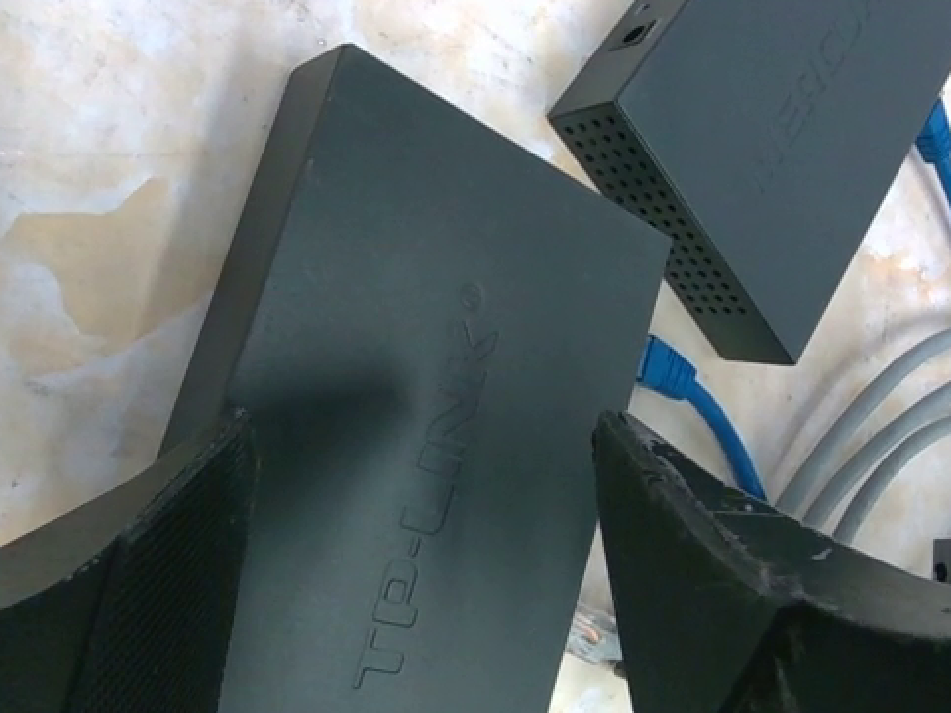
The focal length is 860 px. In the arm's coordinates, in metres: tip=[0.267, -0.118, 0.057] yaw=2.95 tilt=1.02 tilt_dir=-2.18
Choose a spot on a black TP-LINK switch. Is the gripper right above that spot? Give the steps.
Black TP-LINK switch: at (421, 345)
Where the gripper would land: (361, 423)
Gap right in the image ~ 0.013 m
Gap up in the image ~ 0.016 m
Image right, in the arm's axes = (cos(yaw), sin(yaw)) = (cos(2.95), sin(2.95)) = (-0.982, 0.190)
Image up, in the arm's axes = (-sin(yaw), cos(yaw)) = (-0.190, -0.982)
Move = gap right * image right + gap up * image up = 0.013 * (-0.982, 0.190) + 0.016 * (-0.190, -0.982) = (-0.016, -0.013) m
Goal = tip + move = (0.267, -0.118) + (-0.016, -0.013) = (0.251, -0.131) m
Distance to move = sqrt((-0.016)**2 + (-0.013)**2) = 0.021 m
Lined up (within 0.02 m)? 0.021 >= 0.02, so no
